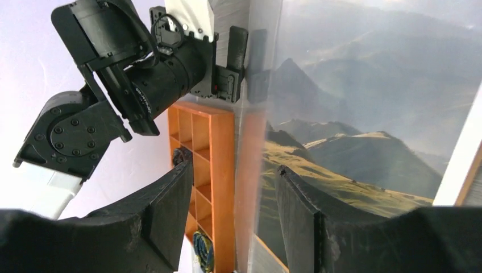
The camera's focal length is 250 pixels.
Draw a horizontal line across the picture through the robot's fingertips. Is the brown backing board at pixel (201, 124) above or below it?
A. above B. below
A.
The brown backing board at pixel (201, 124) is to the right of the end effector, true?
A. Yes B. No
B.
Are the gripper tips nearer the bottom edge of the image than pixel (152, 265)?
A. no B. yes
A.
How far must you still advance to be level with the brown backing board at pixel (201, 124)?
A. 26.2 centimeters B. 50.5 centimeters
A.
